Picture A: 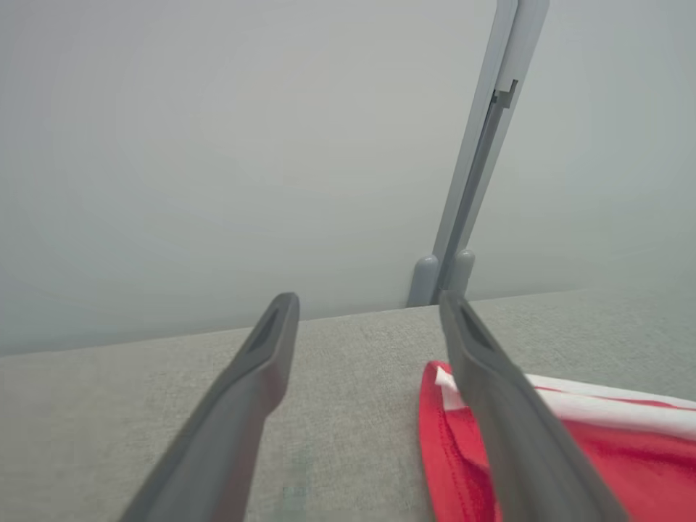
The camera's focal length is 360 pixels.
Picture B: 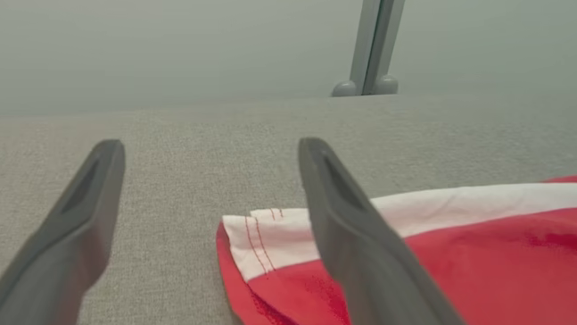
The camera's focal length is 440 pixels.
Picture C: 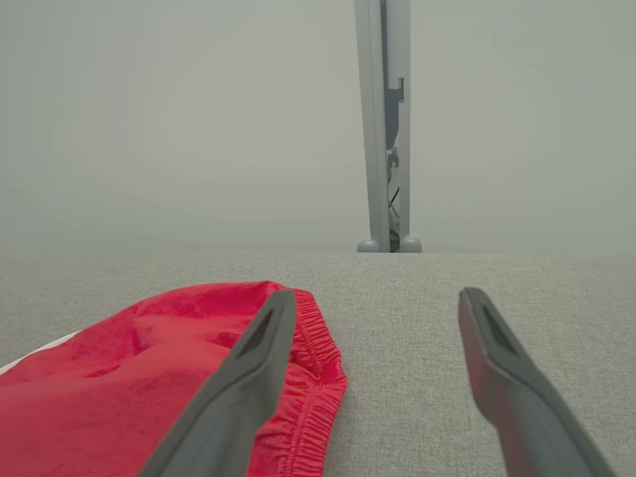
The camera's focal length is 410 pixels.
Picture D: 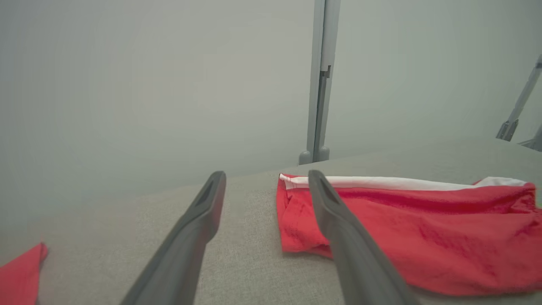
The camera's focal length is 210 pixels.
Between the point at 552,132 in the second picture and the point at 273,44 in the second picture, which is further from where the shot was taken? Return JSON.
{"result": "point at 273,44 in the second picture"}
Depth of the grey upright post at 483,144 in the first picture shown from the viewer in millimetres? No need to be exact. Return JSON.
{"result_mm": 520}
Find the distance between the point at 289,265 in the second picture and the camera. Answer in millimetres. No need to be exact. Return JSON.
{"result_mm": 232}
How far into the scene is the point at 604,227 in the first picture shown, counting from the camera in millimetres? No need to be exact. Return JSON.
{"result_mm": 685}
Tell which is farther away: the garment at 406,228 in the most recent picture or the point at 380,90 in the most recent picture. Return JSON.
{"result": "point at 380,90 in the most recent picture"}
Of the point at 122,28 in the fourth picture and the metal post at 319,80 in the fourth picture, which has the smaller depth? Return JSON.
{"result": "point at 122,28 in the fourth picture"}
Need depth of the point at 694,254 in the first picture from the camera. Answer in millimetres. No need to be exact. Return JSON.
{"result_mm": 840}
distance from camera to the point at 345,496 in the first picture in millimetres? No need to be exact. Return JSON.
{"result_mm": 148}
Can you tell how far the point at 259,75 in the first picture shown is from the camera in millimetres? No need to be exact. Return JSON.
{"result_mm": 389}
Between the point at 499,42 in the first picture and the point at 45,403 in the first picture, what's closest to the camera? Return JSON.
{"result": "point at 45,403 in the first picture"}
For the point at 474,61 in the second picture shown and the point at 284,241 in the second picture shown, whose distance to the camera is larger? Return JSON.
{"result": "point at 474,61 in the second picture shown"}
